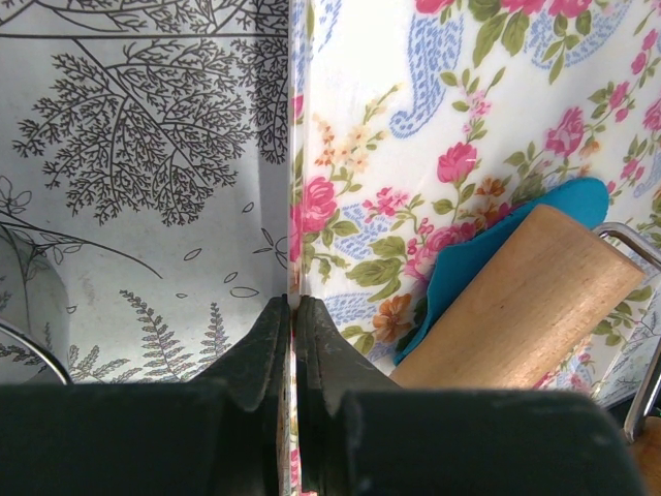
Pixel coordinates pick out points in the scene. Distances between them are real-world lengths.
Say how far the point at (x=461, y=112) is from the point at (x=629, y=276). 3 in
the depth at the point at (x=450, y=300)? 7 in
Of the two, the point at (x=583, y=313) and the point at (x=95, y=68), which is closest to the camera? the point at (x=95, y=68)
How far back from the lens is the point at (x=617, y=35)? 6 in
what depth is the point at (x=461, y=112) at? 6 in
